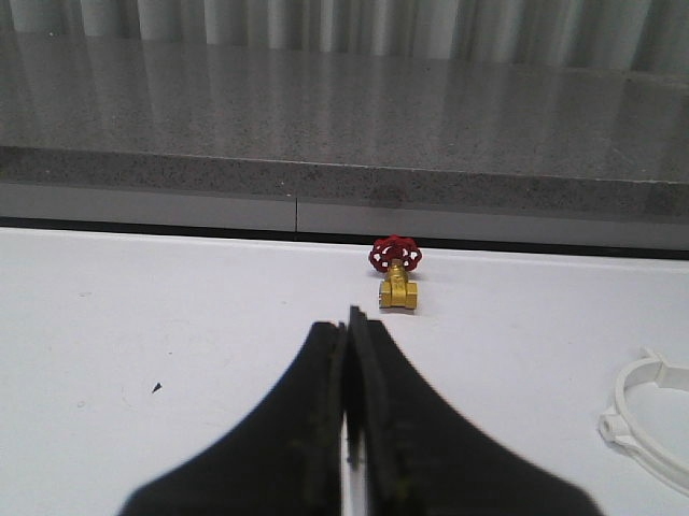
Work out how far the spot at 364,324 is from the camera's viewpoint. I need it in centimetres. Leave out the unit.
12.0
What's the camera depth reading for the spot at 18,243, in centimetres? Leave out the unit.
56.8
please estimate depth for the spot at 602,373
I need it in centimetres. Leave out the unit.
43.0
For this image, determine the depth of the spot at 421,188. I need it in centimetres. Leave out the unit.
55.9
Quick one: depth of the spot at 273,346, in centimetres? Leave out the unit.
44.0
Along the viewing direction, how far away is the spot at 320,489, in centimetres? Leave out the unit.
6.1
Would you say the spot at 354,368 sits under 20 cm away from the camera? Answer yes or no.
Yes
